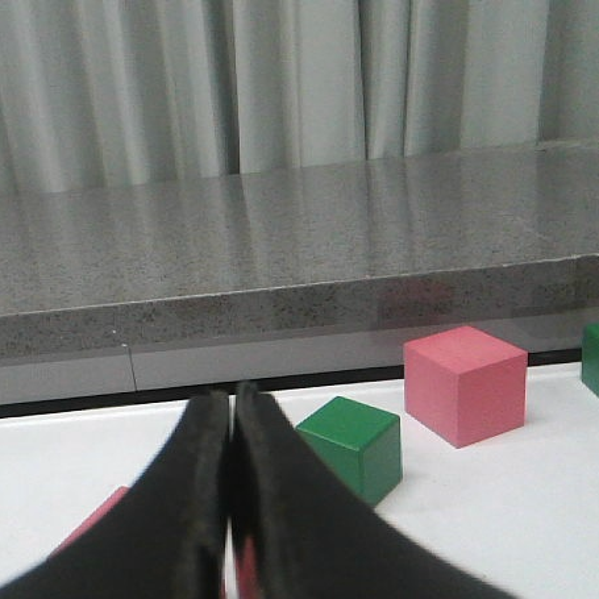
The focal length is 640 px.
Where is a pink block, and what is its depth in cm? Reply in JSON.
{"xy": [464, 374], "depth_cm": 44.7}
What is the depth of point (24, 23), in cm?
106.4
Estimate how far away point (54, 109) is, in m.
1.122
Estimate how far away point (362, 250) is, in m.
0.613
